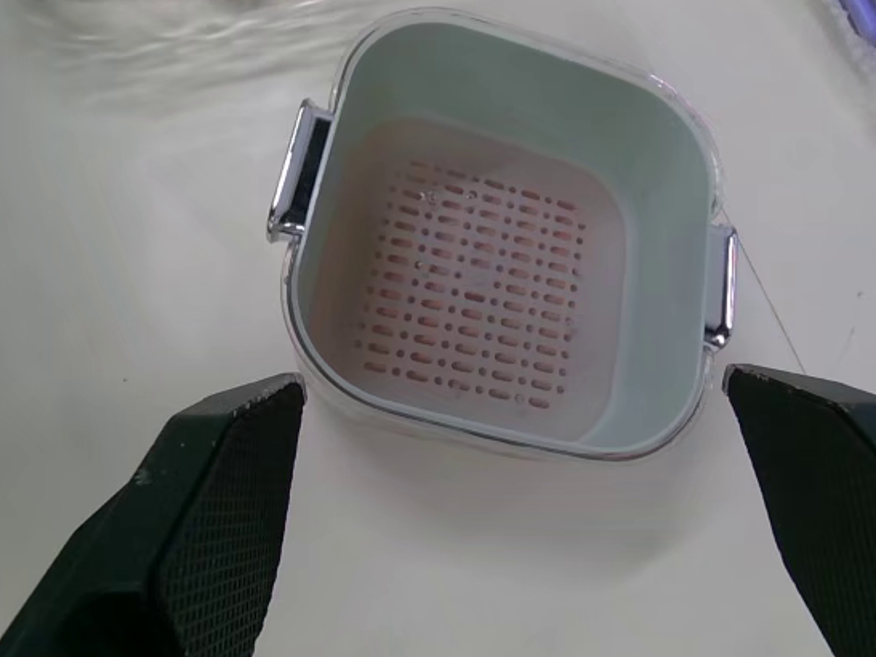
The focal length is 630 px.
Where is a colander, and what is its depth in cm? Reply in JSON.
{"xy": [511, 266], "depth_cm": 27.8}
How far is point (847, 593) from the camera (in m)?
0.07
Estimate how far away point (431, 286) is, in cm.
26.8
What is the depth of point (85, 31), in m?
0.25
